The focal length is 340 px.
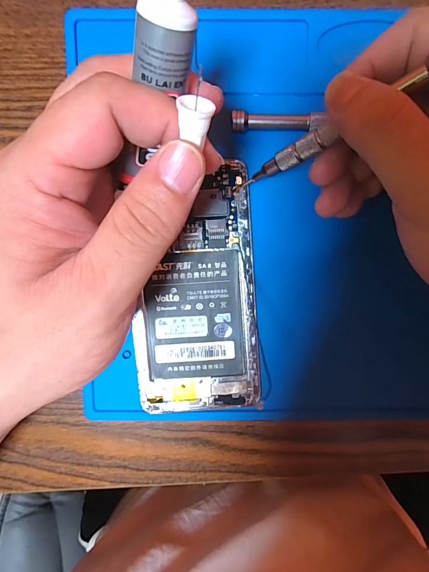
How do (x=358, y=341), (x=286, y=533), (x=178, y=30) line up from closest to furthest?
(x=178, y=30), (x=358, y=341), (x=286, y=533)

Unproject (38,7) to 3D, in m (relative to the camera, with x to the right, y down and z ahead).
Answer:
(-0.094, -0.149, 0.182)

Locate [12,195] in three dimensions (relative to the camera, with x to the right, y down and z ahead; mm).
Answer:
(-61, -27, 105)

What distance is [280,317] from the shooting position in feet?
0.67

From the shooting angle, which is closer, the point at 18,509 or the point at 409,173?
the point at 409,173

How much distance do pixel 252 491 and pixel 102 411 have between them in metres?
0.19

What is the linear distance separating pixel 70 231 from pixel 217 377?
12.5 cm

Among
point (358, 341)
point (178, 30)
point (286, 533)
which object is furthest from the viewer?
point (286, 533)

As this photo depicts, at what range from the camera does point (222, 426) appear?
0.707 feet

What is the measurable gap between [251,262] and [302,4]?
141mm

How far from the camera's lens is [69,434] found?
219 mm

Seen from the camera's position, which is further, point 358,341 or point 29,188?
point 358,341

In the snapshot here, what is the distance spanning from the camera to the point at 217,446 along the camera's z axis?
0.712 ft

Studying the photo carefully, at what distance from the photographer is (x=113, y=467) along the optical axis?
22.2 centimetres

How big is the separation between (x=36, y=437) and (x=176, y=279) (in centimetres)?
13.4

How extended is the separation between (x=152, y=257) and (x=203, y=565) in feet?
0.82

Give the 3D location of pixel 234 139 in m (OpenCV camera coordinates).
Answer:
(0.011, -0.081, 0.188)

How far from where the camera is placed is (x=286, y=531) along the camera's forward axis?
285 mm

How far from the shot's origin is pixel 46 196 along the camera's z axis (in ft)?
0.35

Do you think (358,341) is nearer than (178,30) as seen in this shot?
No

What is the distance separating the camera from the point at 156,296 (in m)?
0.20

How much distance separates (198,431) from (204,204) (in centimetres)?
13.7

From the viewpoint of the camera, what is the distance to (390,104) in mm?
111
